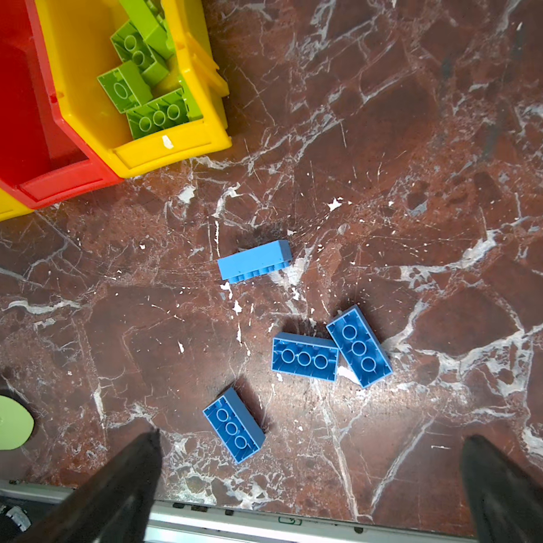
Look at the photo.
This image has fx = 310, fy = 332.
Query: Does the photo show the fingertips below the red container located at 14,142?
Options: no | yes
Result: yes
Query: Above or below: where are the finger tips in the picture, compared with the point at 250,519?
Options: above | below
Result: above
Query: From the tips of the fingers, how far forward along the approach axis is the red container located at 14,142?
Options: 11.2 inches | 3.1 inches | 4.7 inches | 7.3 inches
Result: 11.2 inches
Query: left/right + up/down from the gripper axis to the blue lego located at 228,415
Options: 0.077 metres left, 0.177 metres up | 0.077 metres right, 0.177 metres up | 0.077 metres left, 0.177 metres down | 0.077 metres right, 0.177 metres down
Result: 0.077 metres left, 0.177 metres down
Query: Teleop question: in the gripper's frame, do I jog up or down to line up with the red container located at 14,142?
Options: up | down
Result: up
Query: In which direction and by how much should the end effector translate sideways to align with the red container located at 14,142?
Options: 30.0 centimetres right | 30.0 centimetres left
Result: 30.0 centimetres left
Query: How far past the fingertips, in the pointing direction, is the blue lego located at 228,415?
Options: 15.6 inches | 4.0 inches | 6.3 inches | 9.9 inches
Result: 6.3 inches
